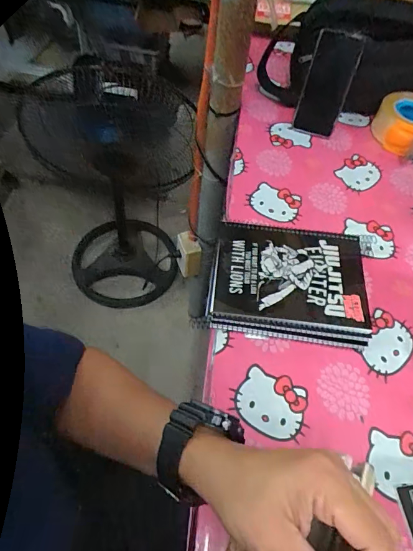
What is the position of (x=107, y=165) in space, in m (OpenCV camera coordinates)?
(-0.282, -0.312, 1.106)

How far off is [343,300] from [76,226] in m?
1.18

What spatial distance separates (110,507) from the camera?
1.428 ft

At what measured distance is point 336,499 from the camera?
19.4 cm

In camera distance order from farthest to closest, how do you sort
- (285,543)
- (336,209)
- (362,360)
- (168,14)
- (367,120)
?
(168,14), (367,120), (336,209), (362,360), (285,543)

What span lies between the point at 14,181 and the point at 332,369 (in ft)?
4.66

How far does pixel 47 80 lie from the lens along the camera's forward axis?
0.99 metres

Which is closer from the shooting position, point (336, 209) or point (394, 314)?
point (394, 314)

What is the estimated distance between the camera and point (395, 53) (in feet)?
2.20

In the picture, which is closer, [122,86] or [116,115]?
[122,86]

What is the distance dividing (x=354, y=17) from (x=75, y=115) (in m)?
0.70

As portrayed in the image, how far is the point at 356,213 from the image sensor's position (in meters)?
0.62

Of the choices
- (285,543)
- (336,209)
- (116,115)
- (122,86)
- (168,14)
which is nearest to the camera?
(285,543)

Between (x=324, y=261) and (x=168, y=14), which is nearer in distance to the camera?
(x=324, y=261)

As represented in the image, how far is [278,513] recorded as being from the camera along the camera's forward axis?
204 millimetres

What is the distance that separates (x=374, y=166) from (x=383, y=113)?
13.0cm

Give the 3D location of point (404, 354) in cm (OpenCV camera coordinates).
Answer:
(25.2, 10.1, 49.5)

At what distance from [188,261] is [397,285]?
2.095 ft

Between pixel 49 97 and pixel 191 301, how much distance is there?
30.56 inches

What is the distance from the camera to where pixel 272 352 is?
0.48m

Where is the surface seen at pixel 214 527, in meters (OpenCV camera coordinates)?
(0.008, 0.247, 0.381)

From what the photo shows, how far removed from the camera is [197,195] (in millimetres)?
965

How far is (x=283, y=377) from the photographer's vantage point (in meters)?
0.47
